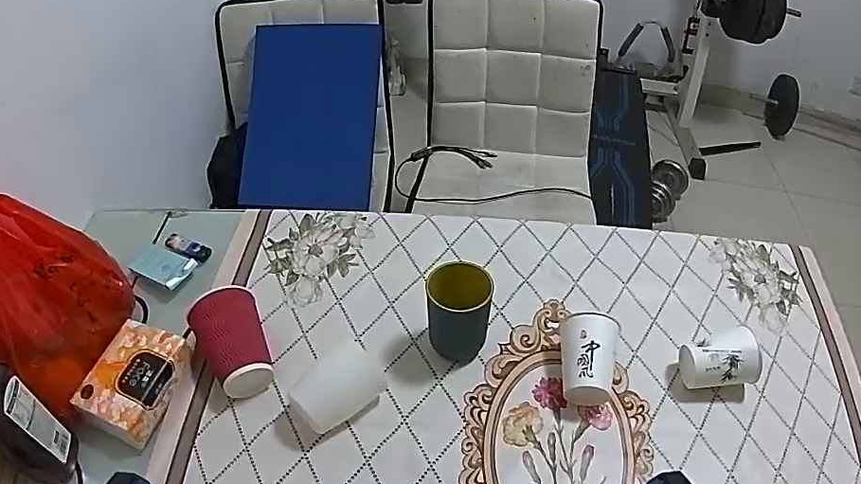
Which horizontal direction does the red plastic bag at pixel (42, 299) take toward the dark green cup at pixel (457, 287) in this image, right or left?
[a] left
[b] right
[b] right
Is the dark green cup at pixel (457, 287) too wide for the robot's fingers, which open to 0.03 meters?
[a] Yes
[b] No
[a] Yes
If the gripper fingers can only open to 0.07 meters, is the plain white cup at pixel (342, 381) narrow enough to fit between them?
[a] No
[b] Yes
[a] No
the spot where the plain white cup at pixel (342, 381) is: what camera-relative move (left/right, up/down, forward/back) gets the dark green cup at pixel (457, 287) there?
[a] right by 0.123 meters, up by 0.098 meters, back by 0.039 meters
[b] left by 0.123 meters, down by 0.098 meters, back by 0.039 meters
[c] left by 0.123 meters, up by 0.098 meters, back by 0.039 meters
[d] right by 0.123 meters, down by 0.098 meters, back by 0.039 meters
[b] left by 0.123 meters, down by 0.098 meters, back by 0.039 meters
